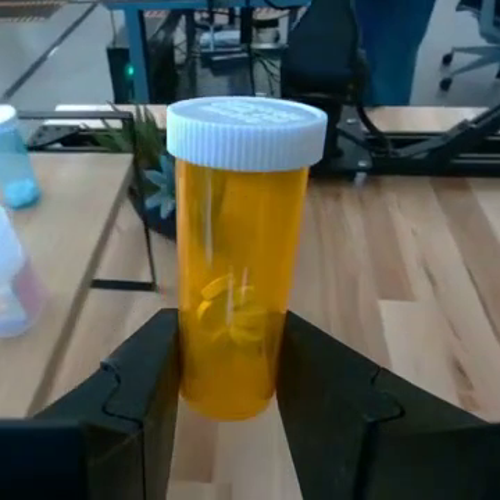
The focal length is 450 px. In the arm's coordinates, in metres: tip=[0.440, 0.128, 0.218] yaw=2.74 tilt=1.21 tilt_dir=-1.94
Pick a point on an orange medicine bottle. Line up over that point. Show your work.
Orange medicine bottle: pixel (240, 264)
Going straight down, the gripper lands at: (233, 332)
Gap right in the picture ≈ 0.001 m
Gap up in the picture ≈ -0.008 m (measured in the arm's xy plane; from this camera angle, the point appears above the landing spot)
Picture right, in the arm's axes = (cos(yaw), sin(yaw)) = (cos(2.74), sin(2.74)) = (-0.920, 0.391)
Picture up, in the arm's axes = (-sin(yaw), cos(yaw)) = (-0.391, -0.920)
Move = gap right × picture right + gap up × picture up = 0.001 × (-0.920, 0.391) + (-0.008) × (-0.391, -0.920) = (0.002, 0.008) m
Target = tip + move = (0.440, 0.128) + (0.002, 0.008) = (0.442, 0.136) m
Length of the move = √(0.002² + 0.008²) = 0.008 m
Lined up before the move (within 0.02 m)? 0.008 < 0.02, so yes
